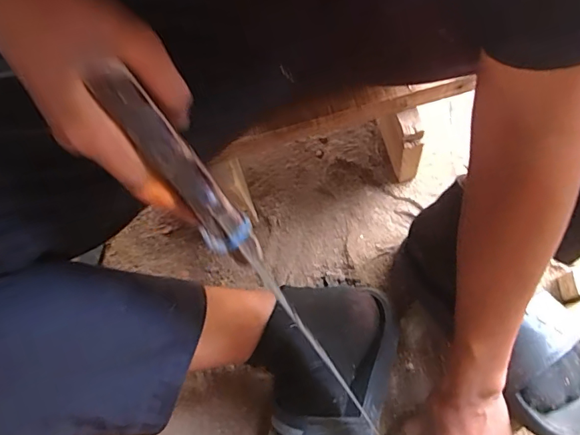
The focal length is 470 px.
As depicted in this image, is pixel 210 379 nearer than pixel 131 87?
No

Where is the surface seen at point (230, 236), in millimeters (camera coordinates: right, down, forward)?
(-33, 12, 292)

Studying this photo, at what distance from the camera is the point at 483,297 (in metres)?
0.308

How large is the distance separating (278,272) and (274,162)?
0.145 metres

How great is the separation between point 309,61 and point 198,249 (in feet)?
0.879

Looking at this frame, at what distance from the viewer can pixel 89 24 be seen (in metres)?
0.241

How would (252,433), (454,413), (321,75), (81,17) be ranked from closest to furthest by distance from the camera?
(81,17)
(454,413)
(321,75)
(252,433)

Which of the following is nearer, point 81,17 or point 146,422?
point 81,17

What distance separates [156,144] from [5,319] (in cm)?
16.1

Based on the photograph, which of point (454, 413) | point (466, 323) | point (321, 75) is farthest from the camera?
point (321, 75)

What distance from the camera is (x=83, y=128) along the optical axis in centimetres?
25.1

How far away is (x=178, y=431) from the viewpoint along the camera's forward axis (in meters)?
0.526

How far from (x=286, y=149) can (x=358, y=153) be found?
0.301ft

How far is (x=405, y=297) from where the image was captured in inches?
20.60

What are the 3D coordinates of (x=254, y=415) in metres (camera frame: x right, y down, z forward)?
(-0.034, 0.217, 0.518)

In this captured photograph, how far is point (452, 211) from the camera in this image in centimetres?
44.2

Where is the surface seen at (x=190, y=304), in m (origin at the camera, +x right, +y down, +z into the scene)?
(-0.076, 0.071, 0.394)

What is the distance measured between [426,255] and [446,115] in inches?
8.58

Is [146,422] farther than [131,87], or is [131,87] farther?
[146,422]

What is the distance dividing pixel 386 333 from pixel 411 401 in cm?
9.0

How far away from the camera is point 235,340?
0.402 m

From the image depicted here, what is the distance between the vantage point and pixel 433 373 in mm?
492

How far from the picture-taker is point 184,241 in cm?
58.7
